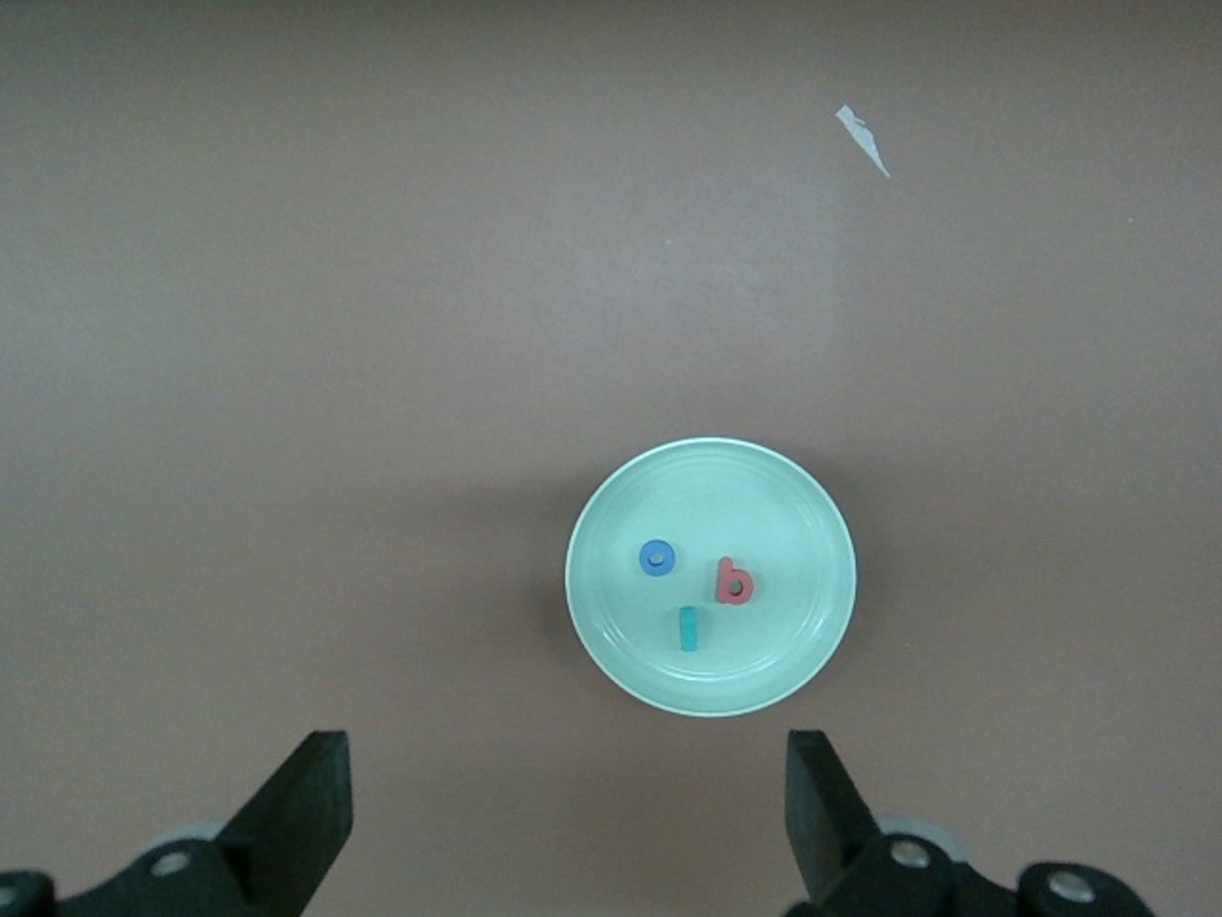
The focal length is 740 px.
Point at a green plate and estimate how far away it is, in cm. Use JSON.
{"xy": [745, 520], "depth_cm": 51.5}
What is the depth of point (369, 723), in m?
0.561
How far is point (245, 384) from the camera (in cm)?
53.0
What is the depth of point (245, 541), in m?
0.547
